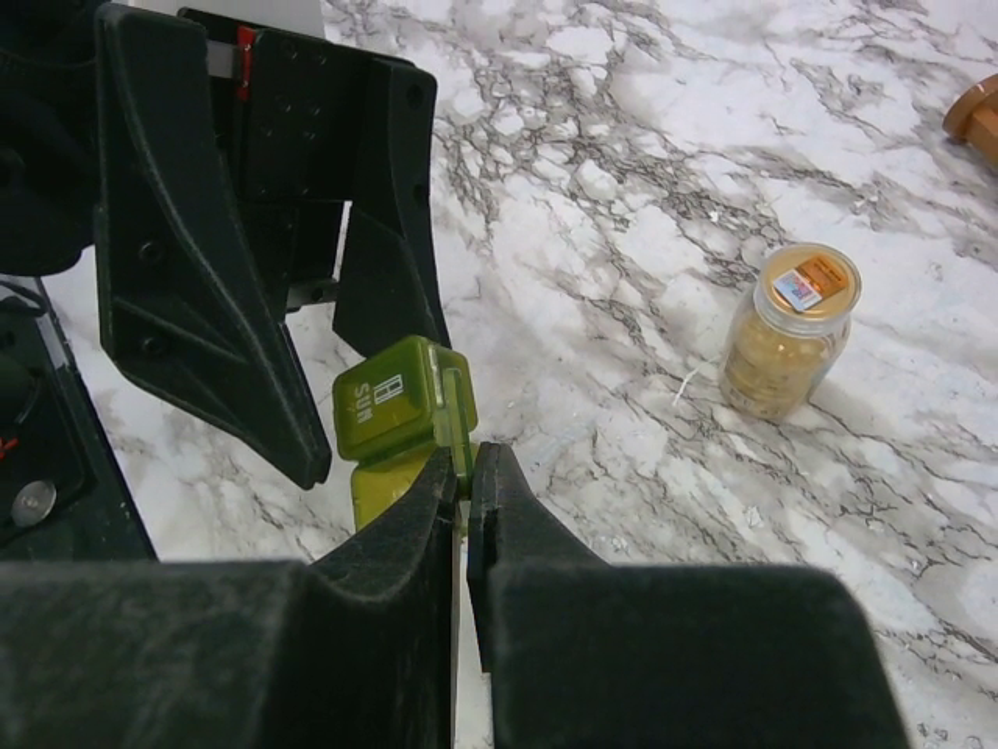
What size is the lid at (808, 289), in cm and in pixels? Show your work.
Physical span ≈ 3.9 cm
Edges: (757, 289), (859, 289)
Span in pixels = 859 - 757 = 102 px
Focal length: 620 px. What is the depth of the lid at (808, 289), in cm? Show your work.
Depth = focal length × physical span / span in pixels = 620 × 3.9 / 102 = 23.7 cm
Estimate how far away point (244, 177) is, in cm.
18.6
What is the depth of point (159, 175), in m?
0.147
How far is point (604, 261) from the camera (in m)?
0.390
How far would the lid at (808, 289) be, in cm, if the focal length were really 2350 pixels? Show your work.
Depth = focal length × physical span / span in pixels = 2350 × 3.9 / 102 = 89.9 cm
